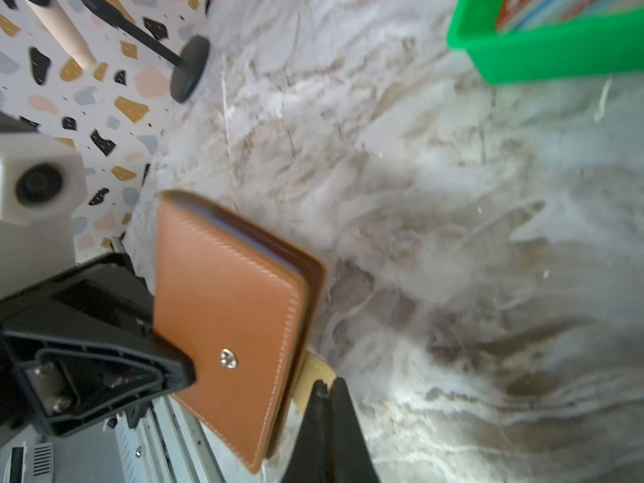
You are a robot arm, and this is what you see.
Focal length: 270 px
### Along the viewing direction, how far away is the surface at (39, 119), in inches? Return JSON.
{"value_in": 19.0}

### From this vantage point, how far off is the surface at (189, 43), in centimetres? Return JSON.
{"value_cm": 49.1}

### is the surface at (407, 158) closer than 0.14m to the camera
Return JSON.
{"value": false}

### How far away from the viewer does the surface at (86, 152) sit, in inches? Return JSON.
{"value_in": 20.9}

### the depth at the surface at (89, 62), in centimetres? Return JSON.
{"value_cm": 43.0}

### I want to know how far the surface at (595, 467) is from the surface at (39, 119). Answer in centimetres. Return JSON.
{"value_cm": 75.4}

